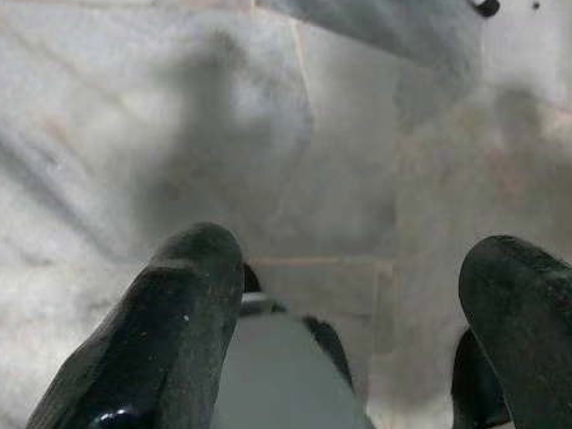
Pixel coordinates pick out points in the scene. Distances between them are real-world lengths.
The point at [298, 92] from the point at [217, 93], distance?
My estimate is 10 centimetres.
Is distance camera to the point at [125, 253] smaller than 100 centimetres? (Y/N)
Y.
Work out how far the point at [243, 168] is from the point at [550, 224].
Looks like 43 centimetres.
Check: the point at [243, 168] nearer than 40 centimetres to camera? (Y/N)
N.
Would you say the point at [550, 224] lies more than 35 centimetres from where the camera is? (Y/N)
Y.
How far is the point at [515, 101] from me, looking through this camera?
I'd say 70 centimetres.
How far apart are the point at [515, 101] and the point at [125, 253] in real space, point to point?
Approximately 55 centimetres.
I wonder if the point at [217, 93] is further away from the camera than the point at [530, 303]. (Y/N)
Y.
